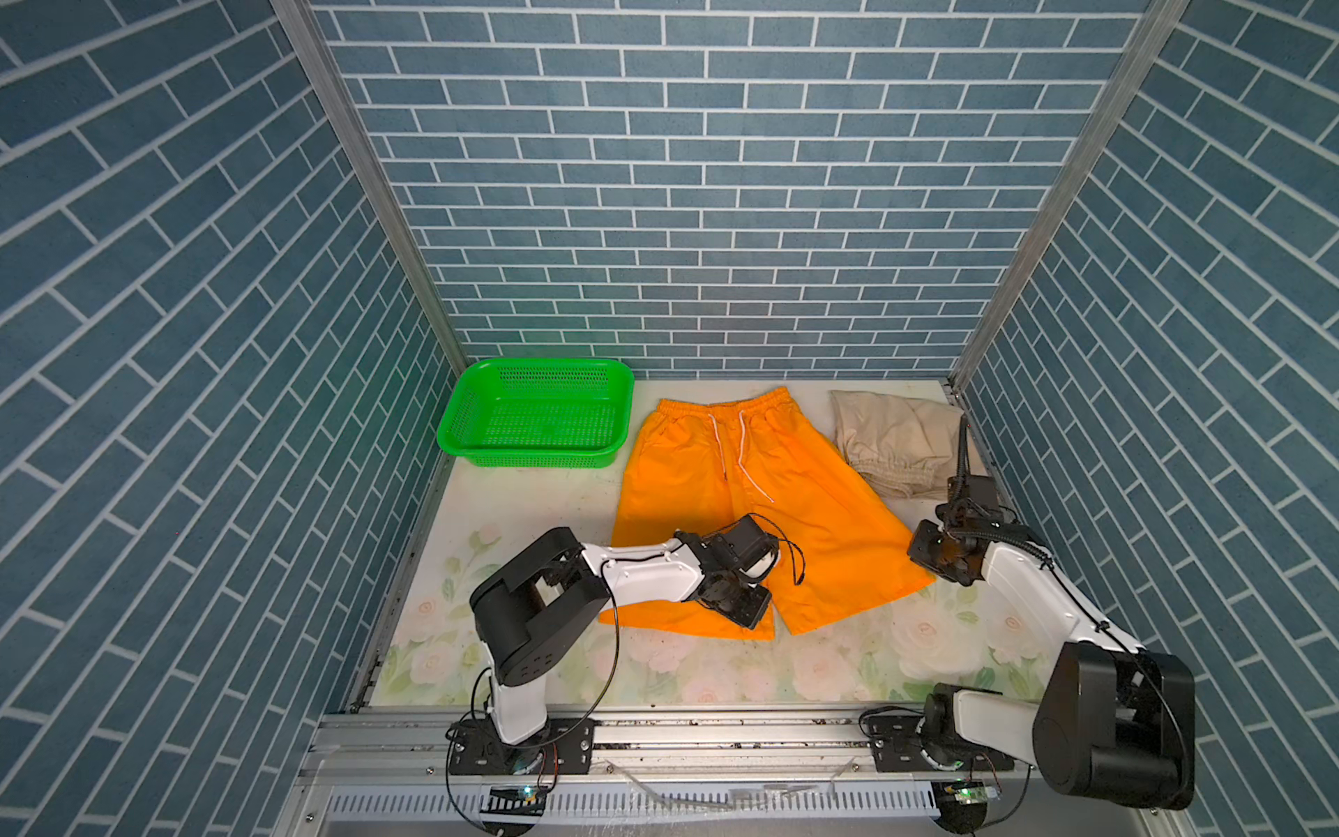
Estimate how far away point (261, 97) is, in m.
0.689
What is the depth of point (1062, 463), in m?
0.936
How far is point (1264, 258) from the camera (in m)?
0.602
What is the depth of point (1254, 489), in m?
0.611
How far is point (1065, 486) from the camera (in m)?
0.920
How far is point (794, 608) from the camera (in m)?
0.866
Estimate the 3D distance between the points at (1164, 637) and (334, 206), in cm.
140.0
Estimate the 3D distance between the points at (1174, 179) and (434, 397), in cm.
135.0
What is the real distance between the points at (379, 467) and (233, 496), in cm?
30.2
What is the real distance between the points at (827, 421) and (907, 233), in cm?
41.8
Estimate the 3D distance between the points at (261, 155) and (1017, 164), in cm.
116.6
